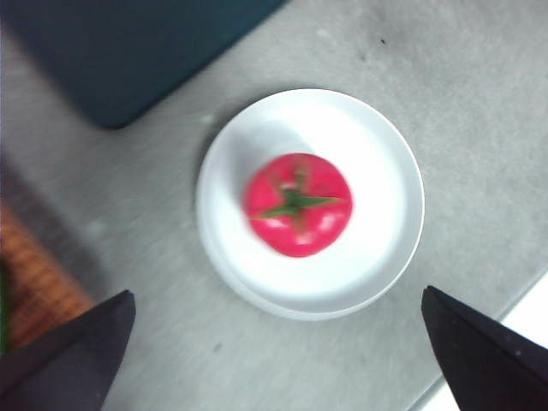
<question>How broad is the tomato?</question>
<answer>8 cm.</answer>
